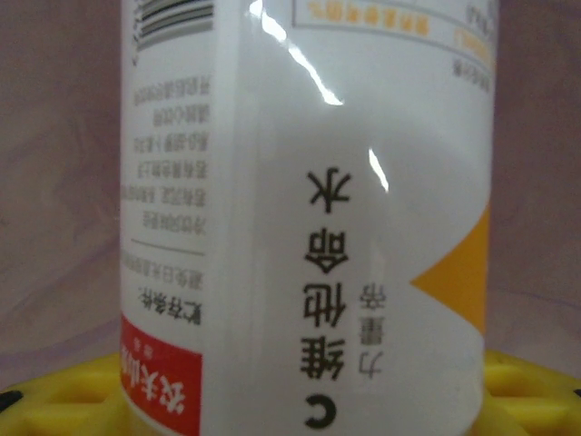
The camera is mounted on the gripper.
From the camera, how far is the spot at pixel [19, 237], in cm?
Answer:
16.5 cm
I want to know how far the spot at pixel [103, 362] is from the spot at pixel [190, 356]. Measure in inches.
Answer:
1.3 in
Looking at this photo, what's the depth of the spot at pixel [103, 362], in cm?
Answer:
7.1 cm
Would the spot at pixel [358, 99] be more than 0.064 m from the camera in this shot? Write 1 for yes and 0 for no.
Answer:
0
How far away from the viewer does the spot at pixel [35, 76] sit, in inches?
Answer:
5.5 in
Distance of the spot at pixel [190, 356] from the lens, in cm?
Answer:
5.1 cm
